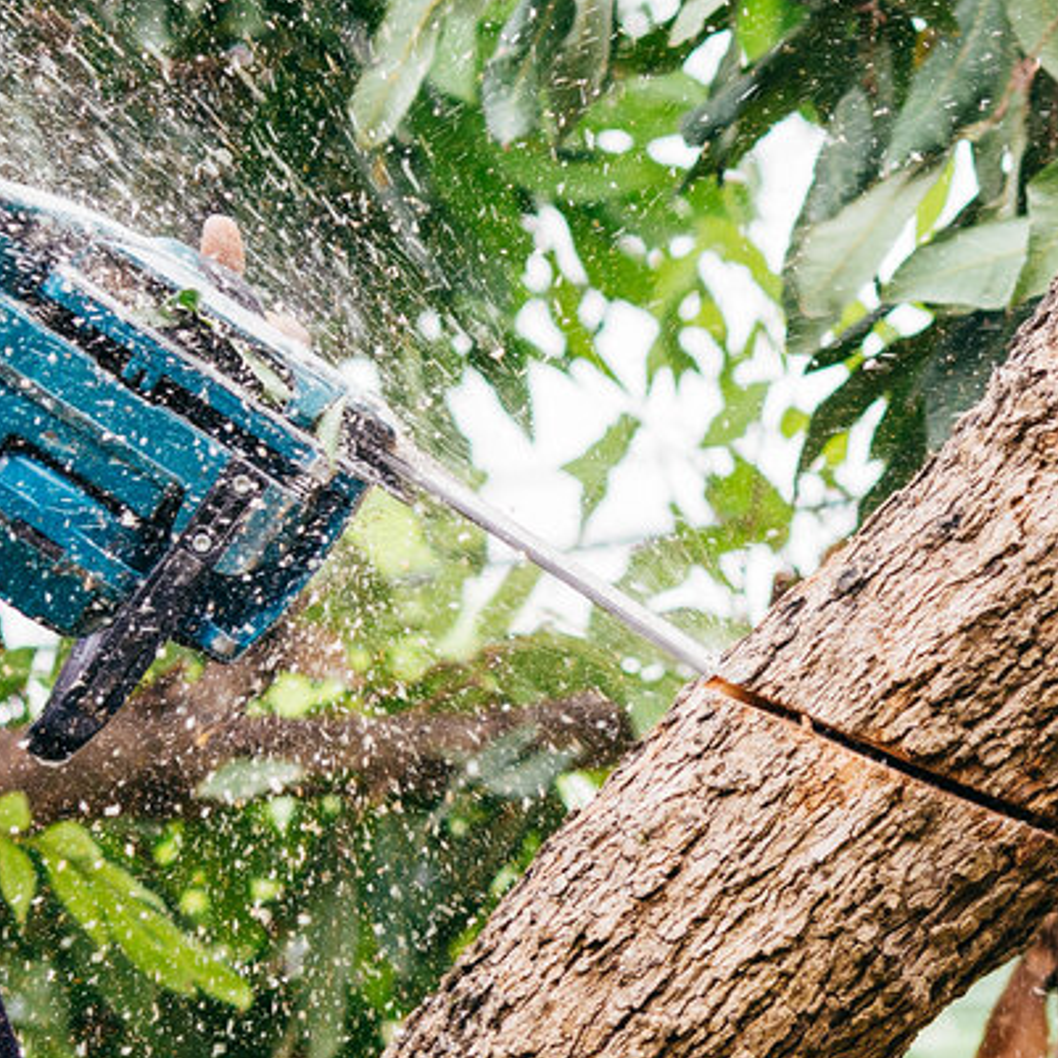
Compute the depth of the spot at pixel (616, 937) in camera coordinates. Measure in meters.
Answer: about 1.132 m
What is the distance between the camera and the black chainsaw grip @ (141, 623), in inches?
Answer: about 52.2 in
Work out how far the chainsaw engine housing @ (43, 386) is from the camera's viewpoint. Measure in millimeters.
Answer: about 1319 mm
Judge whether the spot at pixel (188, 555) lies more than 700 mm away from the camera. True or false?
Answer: true
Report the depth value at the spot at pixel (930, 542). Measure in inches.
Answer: about 45.4 in
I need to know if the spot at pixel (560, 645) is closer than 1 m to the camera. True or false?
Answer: false
